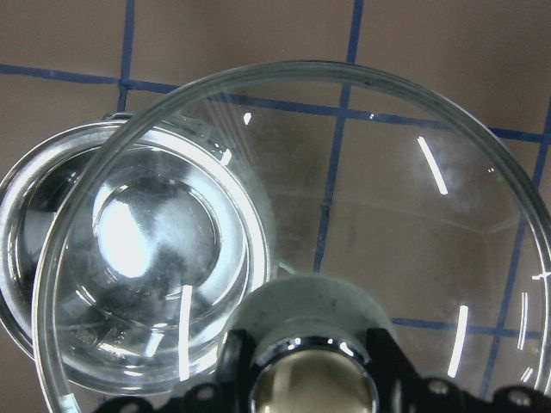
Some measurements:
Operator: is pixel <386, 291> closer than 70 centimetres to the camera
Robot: yes
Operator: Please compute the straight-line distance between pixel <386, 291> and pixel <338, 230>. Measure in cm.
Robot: 9.7 centimetres
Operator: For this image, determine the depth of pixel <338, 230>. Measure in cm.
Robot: 46.9 centimetres
